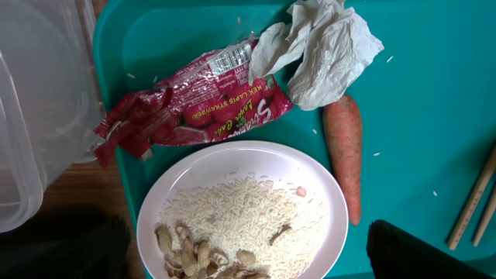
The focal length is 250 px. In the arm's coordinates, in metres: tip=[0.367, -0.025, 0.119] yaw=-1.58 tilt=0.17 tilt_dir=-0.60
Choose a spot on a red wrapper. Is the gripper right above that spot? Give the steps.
Red wrapper: at (204, 107)
Spot straight below the gripper: (234, 144)
Error right in the image ≈ -0.022 m
Error up in the image ≈ 0.028 m
Image right, in the arm's axes = (cos(yaw), sin(yaw)) = (cos(-1.58), sin(-1.58)) = (-0.009, -1.000)
Image up, in the arm's axes = (-sin(yaw), cos(yaw)) = (1.000, -0.009)
Move = error right · image right + error up · image up = -0.022 · (-0.009, -1.000) + 0.028 · (1.000, -0.009) = (0.028, 0.022) m
Goal = tip + move = (0.367, -0.025) + (0.028, 0.022) = (0.395, -0.003) m
Distance to move = √(0.028² + 0.022²) = 0.036 m
Lined up (within 0.02 m)? 0.036 ≥ 0.02, so no
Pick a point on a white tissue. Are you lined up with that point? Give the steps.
White tissue: at (328, 35)
Spot straight below the gripper: (234, 144)
Error right in the image ≈ 0.050 m
Error up in the image ≈ 0.074 m
Image right, in the arm's axes = (cos(yaw), sin(yaw)) = (cos(-1.58), sin(-1.58)) = (-0.009, -1.000)
Image up, in the arm's axes = (-sin(yaw), cos(yaw)) = (1.000, -0.009)
Move = error right · image right + error up · image up = 0.050 · (-0.009, -1.000) + 0.074 · (1.000, -0.009) = (0.074, -0.051) m
Goal = tip + move = (0.367, -0.025) + (0.074, -0.051) = (0.441, -0.076) m
Distance to move = √(0.074² + (-0.051)²) = 0.090 m
Lined up (within 0.02 m)? 0.090 ≥ 0.02, so no
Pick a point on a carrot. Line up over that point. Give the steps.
Carrot: at (342, 117)
Spot straight below the gripper: (234, 144)
Error right in the image ≈ 0.081 m
Error up in the image ≈ 0.020 m
Image right, in the arm's axes = (cos(yaw), sin(yaw)) = (cos(-1.58), sin(-1.58)) = (-0.009, -1.000)
Image up, in the arm's axes = (-sin(yaw), cos(yaw)) = (1.000, -0.009)
Move = error right · image right + error up · image up = 0.081 · (-0.009, -1.000) + 0.020 · (1.000, -0.009) = (0.019, -0.081) m
Goal = tip + move = (0.367, -0.025) + (0.019, -0.081) = (0.386, -0.106) m
Distance to move = √(0.019² + (-0.081)²) = 0.083 m
Lined up to begin with (within 0.02 m)? 0.083 ≥ 0.02, so no
